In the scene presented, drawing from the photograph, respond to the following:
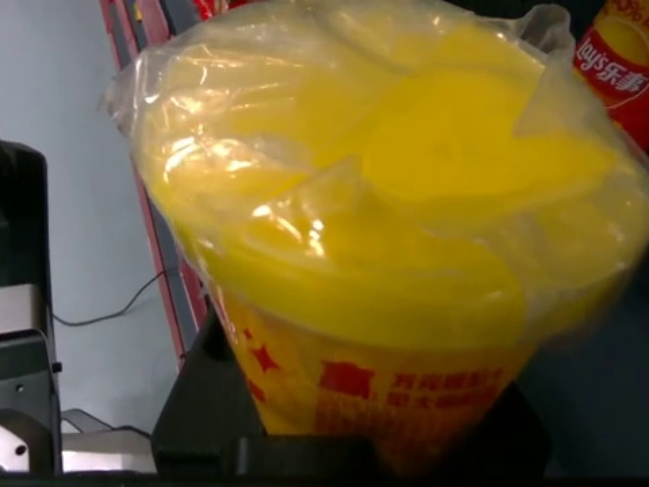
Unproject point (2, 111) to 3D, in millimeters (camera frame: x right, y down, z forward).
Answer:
(-1122, -460, 1443)

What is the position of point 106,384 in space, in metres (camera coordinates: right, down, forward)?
(-0.543, 0.351, 1.056)

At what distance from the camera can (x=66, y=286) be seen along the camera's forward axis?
1.164m

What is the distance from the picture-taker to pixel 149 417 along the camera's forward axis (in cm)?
102.7

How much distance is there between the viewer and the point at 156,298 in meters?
1.182

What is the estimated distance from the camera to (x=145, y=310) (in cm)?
116.4

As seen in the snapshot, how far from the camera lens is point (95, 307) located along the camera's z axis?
114.1 cm

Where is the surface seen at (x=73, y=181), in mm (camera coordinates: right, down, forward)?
(-794, -195, 1336)

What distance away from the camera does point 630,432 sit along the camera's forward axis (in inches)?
11.21

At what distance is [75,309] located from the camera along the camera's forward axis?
1.133 metres

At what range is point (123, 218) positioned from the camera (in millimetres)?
1289

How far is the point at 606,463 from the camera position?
275mm
